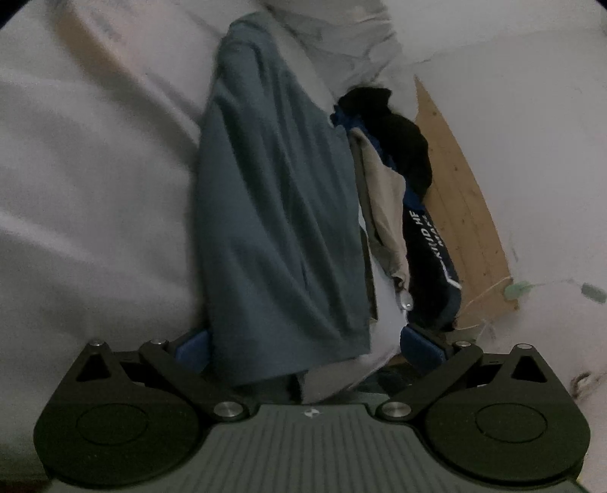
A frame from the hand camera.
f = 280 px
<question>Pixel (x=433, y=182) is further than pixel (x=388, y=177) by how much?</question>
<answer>0.510 m</answer>
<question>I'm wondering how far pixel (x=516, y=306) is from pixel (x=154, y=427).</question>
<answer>1.183 m</answer>
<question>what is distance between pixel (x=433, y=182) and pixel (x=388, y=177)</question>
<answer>0.638 m</answer>
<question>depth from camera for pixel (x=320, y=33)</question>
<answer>0.558 m</answer>
